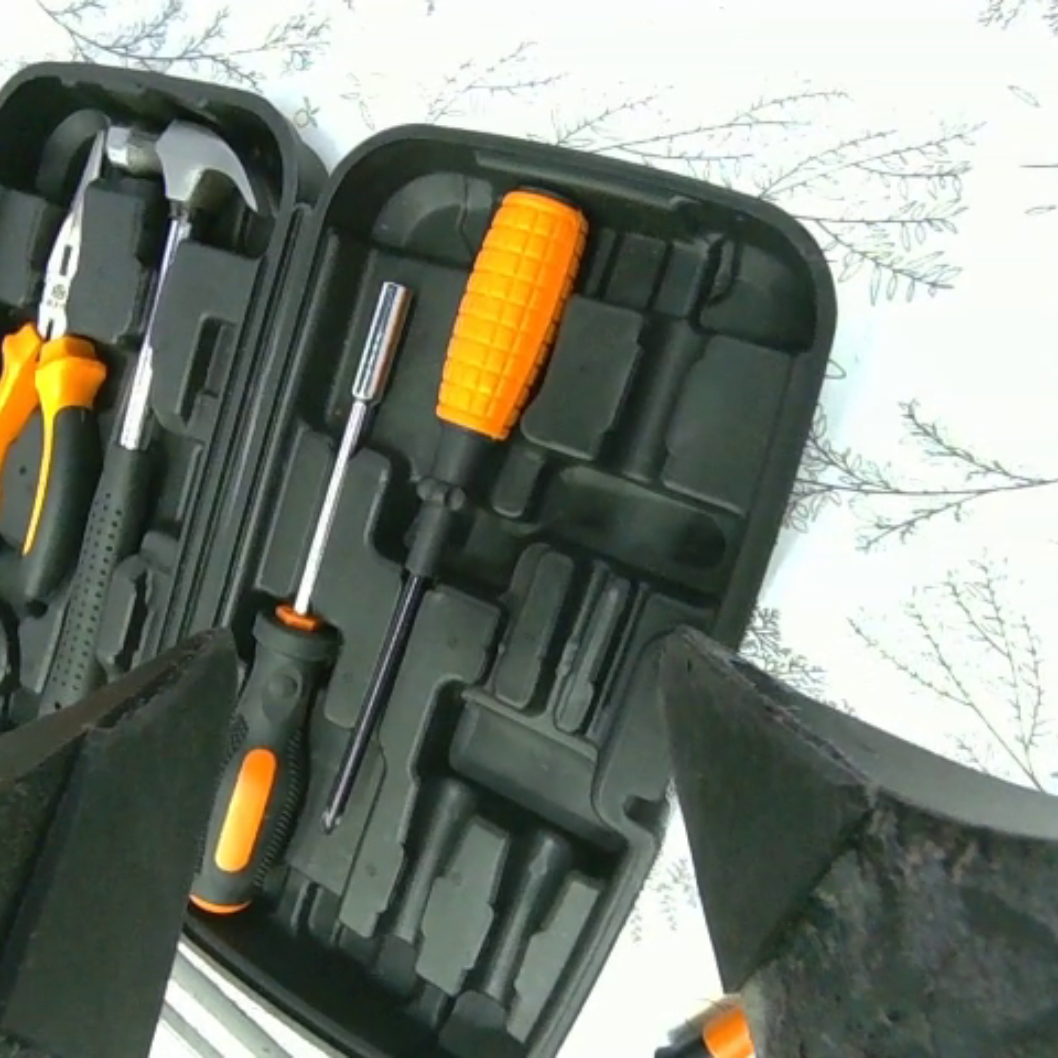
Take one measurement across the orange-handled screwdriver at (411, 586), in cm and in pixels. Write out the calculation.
Physical span ≈ 18.4 cm
Endpoints: (325, 829), (551, 196)
Span in pixels = √((551 - 325)² + (829 - 196)²) = 672 px
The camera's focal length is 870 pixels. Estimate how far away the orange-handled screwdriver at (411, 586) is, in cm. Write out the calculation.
Depth = focal length · physical span / span in pixels = 870 · 18.4 / 672 = 23.8 cm
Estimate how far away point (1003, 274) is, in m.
0.20
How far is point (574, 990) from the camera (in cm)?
21.6
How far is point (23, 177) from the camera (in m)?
0.32
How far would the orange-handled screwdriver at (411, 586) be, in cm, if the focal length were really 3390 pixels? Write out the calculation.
Depth = focal length · physical span / span in pixels = 3390 · 18.4 / 672 = 92.8 cm
